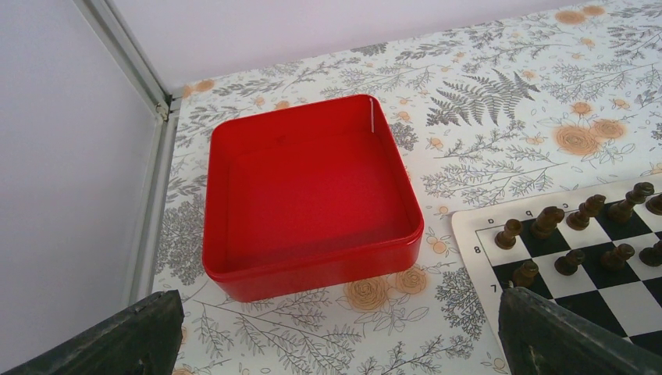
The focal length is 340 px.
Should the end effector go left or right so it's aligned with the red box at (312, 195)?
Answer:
left
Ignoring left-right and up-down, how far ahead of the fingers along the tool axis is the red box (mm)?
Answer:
252
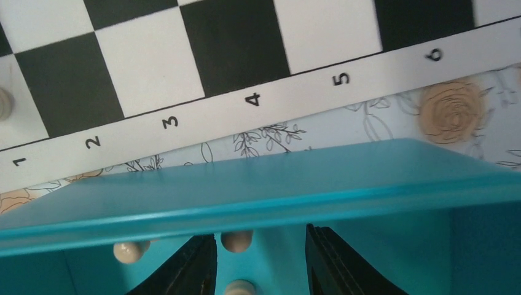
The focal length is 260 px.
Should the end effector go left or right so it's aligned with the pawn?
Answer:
left
